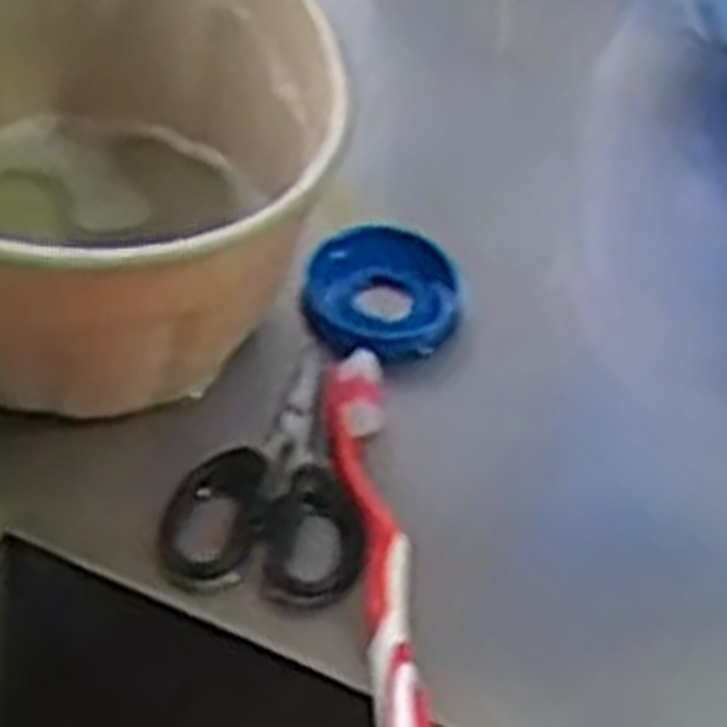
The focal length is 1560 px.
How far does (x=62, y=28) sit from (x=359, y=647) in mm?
256

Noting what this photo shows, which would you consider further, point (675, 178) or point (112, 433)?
point (675, 178)

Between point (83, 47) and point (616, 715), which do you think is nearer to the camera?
point (616, 715)

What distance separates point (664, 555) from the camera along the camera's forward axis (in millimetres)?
543

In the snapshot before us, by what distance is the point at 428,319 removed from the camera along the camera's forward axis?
57.1cm

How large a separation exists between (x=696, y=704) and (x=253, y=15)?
10.91 inches

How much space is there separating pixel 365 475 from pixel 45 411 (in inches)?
4.20

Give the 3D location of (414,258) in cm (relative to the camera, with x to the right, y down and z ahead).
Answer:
(1.9, -3.9, 58.4)

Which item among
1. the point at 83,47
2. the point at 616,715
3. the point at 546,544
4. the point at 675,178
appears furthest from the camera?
the point at 675,178

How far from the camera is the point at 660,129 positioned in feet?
2.354

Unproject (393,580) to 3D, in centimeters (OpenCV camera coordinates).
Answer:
(0.9, 6.8, 48.8)

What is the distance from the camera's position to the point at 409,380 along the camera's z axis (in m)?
0.562

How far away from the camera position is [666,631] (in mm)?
508

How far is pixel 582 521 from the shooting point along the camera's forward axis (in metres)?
0.550

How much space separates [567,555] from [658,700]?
0.064 meters

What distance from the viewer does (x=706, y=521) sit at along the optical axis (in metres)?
0.561

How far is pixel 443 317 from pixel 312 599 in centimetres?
13.1

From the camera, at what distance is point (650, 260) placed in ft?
2.303

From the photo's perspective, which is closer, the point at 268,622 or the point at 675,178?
the point at 268,622

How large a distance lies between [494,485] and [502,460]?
19 millimetres

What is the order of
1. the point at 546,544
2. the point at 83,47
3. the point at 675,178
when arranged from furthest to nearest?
the point at 675,178
the point at 83,47
the point at 546,544

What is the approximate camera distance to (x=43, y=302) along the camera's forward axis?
1.517 feet

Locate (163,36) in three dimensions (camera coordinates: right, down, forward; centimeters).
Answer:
(-7.1, -11.6, 58.0)
